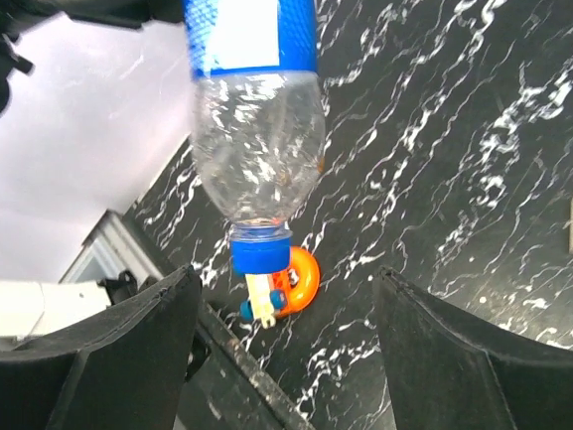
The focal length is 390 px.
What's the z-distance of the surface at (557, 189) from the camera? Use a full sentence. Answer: The surface at (557, 189) sits 44.4 centimeters from the camera.
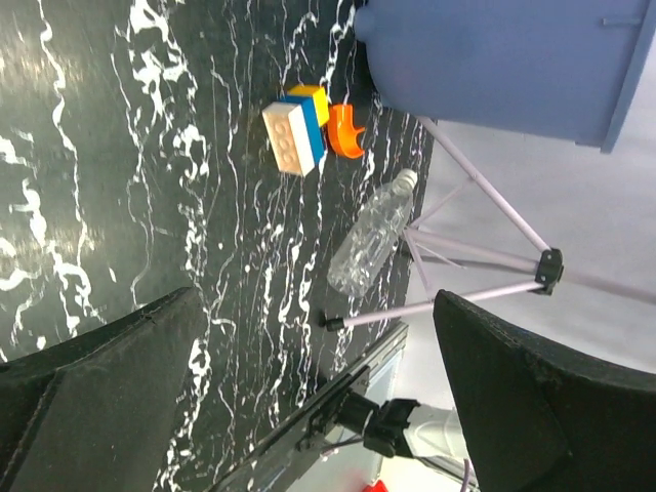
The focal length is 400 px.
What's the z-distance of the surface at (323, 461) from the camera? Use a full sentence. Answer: The surface at (323, 461) sits 73.1 centimeters from the camera.
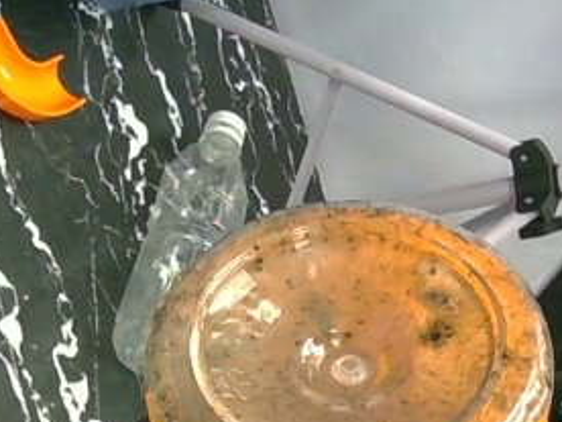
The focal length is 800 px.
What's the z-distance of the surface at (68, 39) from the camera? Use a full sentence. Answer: The surface at (68, 39) sits 56.6 centimeters from the camera.
